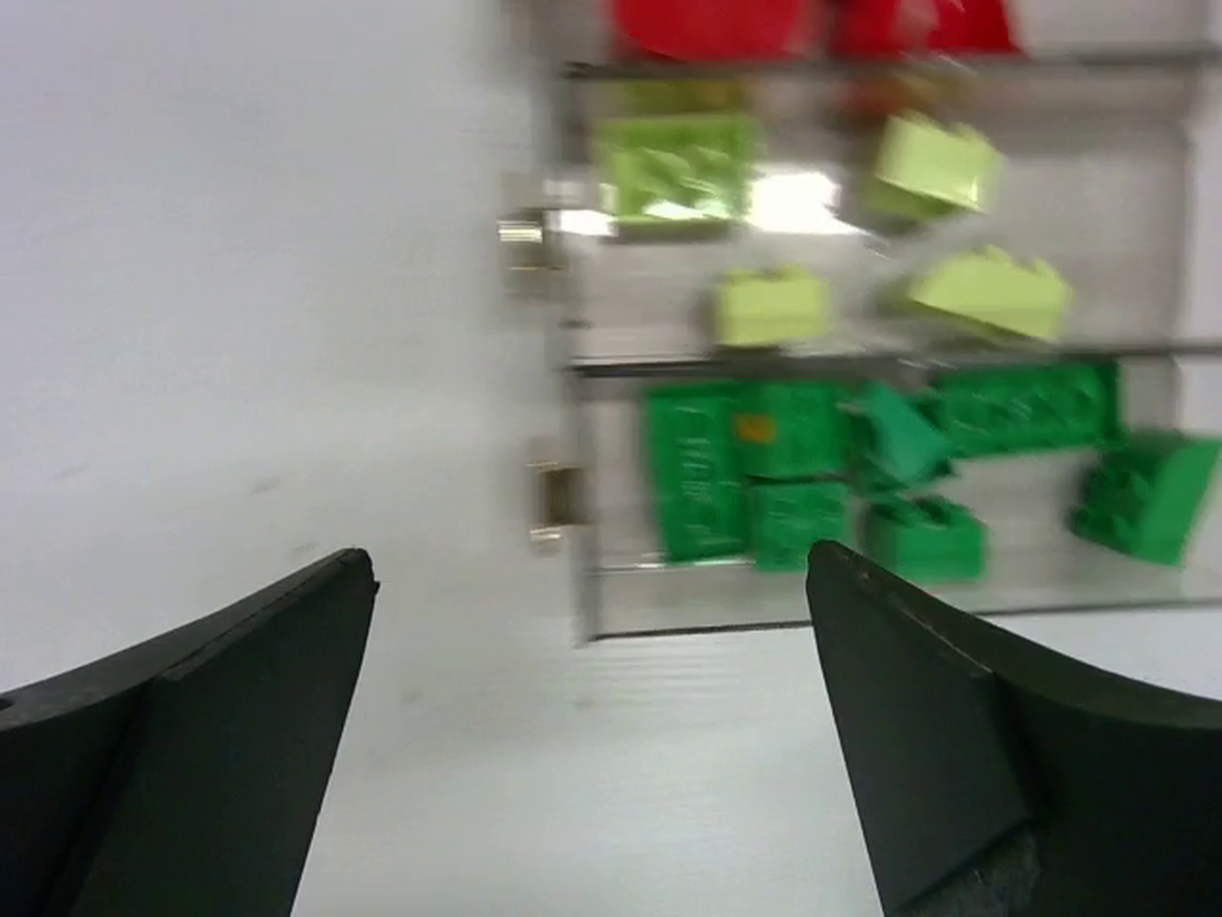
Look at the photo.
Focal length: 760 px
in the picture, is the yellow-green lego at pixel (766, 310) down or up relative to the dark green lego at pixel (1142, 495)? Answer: Up.
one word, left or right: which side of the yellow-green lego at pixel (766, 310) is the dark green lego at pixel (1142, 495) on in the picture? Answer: Right.
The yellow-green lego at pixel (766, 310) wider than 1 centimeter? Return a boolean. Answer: True
